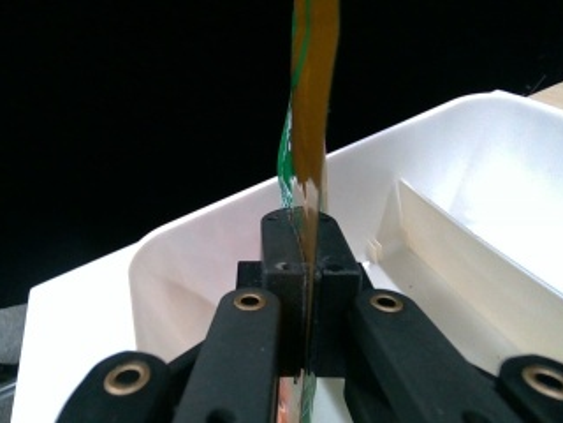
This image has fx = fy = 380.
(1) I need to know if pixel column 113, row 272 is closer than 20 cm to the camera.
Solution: nope
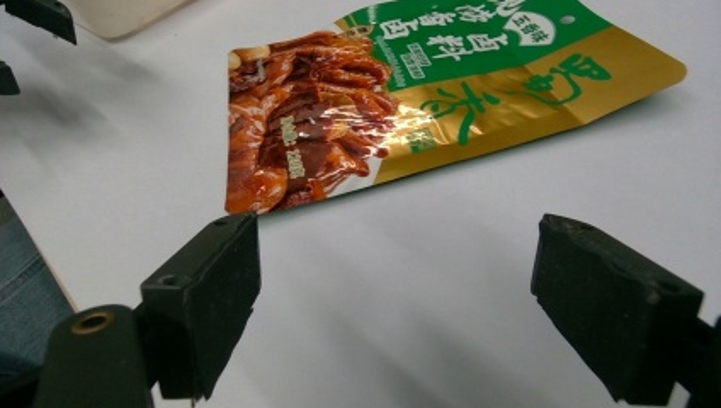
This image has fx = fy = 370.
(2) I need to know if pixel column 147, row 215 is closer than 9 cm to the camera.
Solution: nope
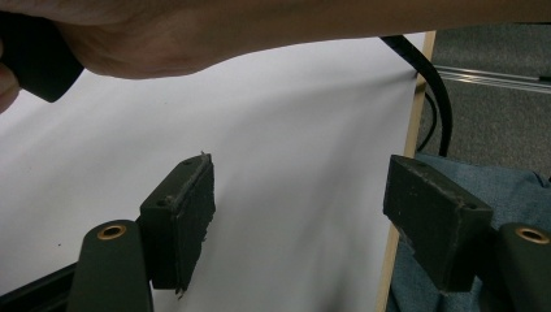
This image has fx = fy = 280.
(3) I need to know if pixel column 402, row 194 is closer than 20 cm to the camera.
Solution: yep
